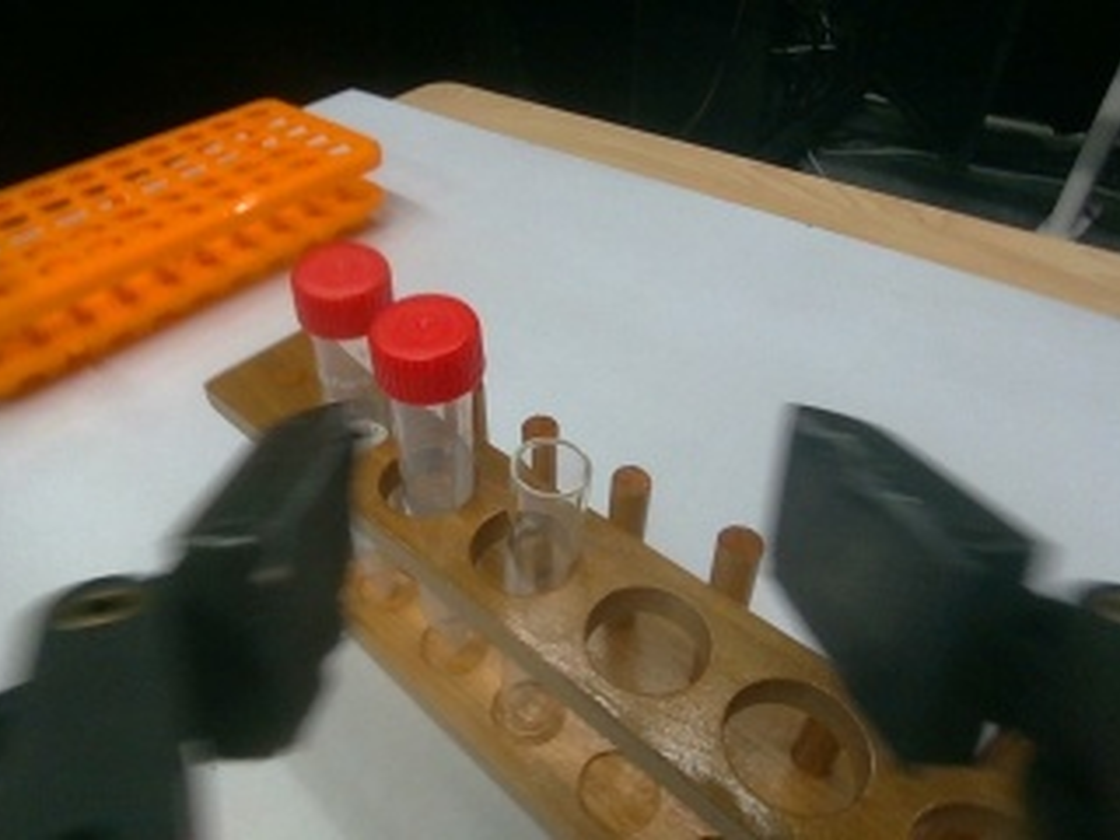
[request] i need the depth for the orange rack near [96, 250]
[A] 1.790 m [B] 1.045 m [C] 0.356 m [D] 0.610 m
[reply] C
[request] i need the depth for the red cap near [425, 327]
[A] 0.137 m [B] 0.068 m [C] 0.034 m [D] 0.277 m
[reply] A
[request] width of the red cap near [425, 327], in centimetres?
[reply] 2.0 cm.
